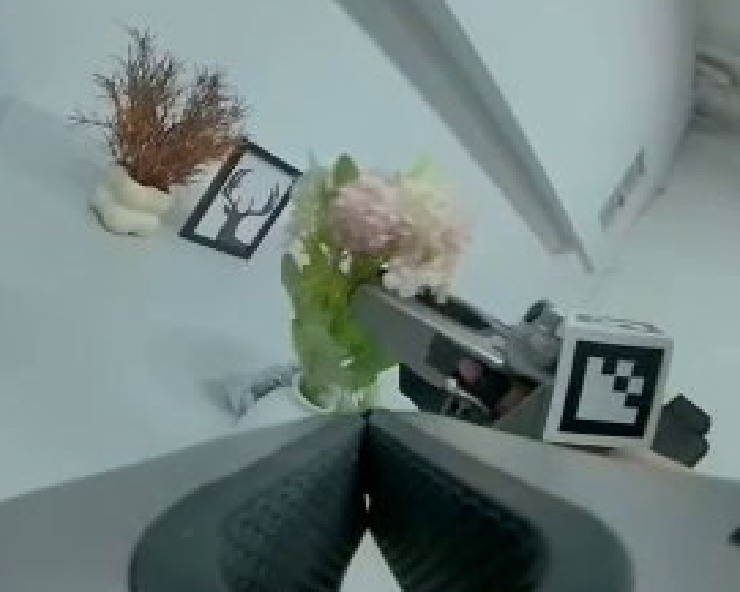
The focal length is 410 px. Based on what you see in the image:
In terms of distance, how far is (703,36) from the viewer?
1873 mm

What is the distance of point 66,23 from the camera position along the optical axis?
542 millimetres

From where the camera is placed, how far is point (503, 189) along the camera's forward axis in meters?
1.771

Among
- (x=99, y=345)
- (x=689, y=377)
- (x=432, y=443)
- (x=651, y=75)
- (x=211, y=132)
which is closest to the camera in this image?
(x=432, y=443)

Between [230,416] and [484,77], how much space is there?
1158 mm

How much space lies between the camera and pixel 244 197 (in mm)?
677

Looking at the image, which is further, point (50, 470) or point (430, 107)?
point (430, 107)

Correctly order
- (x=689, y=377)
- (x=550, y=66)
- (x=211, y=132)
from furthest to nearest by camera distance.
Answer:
(x=689, y=377) > (x=550, y=66) > (x=211, y=132)

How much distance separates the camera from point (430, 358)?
9.51 inches

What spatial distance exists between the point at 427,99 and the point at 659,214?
2581 millimetres

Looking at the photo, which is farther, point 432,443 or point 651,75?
point 651,75

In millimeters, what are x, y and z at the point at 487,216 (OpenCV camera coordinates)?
(540, -355, 1820)

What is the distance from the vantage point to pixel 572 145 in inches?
62.97

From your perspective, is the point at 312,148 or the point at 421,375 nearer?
the point at 421,375

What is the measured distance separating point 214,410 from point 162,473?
0.334 meters

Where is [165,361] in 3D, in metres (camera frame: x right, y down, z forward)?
(-0.206, 0.071, 0.396)

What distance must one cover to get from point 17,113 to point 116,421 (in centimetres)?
63.8

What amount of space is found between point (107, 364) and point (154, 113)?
327 mm

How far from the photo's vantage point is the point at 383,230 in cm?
22.6

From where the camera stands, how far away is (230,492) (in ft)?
0.245

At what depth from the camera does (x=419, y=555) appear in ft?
0.313

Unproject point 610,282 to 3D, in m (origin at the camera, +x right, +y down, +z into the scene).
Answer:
(1.824, -0.059, 2.896)

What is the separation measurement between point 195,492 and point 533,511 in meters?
0.062
